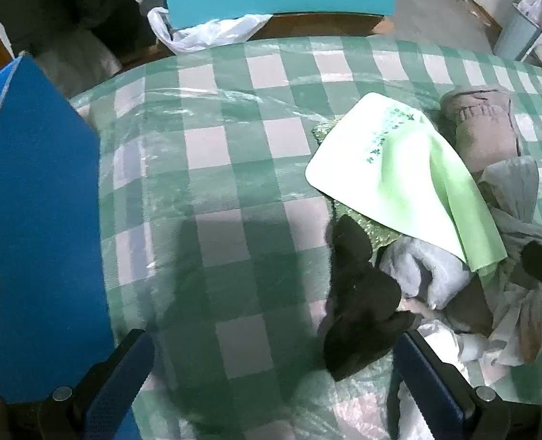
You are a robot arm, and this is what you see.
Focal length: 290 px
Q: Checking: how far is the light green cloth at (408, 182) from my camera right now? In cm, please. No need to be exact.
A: That's 18 centimetres.
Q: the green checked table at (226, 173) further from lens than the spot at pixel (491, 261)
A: yes
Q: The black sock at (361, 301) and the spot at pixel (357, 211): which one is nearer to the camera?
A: The black sock at (361, 301), I think.
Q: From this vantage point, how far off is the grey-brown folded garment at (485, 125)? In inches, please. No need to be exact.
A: Looks like 7 inches.
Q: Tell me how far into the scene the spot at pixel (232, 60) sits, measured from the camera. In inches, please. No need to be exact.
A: 9 inches, roughly.
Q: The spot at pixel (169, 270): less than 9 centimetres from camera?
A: no
